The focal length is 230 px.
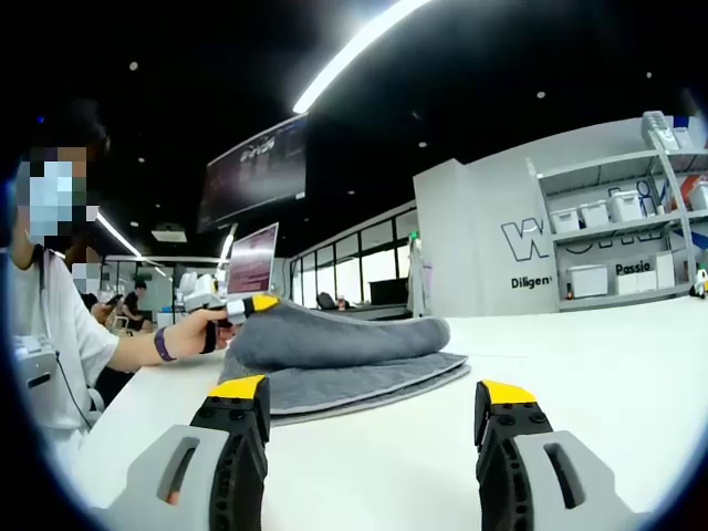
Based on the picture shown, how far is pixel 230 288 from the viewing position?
0.827 m

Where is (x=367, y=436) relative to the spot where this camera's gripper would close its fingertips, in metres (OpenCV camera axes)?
(-0.010, 0.084, 0.042)

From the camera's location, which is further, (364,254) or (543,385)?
(364,254)

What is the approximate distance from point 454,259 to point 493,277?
1.792ft

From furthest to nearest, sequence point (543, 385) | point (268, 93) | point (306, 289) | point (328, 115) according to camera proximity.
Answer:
1. point (306, 289)
2. point (328, 115)
3. point (268, 93)
4. point (543, 385)

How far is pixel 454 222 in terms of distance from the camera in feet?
8.981

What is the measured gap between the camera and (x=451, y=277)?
2756mm

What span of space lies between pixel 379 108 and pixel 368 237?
3070mm

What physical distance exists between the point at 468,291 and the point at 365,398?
8.725ft

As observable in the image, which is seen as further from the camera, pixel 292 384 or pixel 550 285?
pixel 550 285

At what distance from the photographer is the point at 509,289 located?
90.56 inches

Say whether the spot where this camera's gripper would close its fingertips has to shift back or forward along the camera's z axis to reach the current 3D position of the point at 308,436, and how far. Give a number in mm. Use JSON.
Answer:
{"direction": "forward", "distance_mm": 41}

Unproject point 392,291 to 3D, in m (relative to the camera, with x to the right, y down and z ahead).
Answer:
(0.458, 0.271, 4.200)

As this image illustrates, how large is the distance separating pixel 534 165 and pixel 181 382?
319.6 cm

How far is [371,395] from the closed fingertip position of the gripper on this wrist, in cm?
13.7

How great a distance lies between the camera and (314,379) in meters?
0.285

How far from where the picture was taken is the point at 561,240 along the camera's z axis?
1.509 m

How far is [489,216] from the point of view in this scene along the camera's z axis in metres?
2.470

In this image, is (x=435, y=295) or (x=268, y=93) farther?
(x=435, y=295)

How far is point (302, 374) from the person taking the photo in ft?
1.011

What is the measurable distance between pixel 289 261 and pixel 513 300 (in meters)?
5.477

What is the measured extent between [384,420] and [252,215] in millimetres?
767

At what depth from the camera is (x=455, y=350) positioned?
0.449 metres

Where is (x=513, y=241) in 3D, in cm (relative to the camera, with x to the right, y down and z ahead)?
(166.5, -39.4, 225.7)

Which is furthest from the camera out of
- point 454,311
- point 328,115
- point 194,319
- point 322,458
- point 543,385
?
point 454,311

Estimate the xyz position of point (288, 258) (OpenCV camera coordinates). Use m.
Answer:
(-2.141, -0.496, 6.124)

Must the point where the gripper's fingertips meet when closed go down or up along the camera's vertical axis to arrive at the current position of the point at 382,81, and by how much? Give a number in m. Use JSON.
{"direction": "up", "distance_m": 1.834}
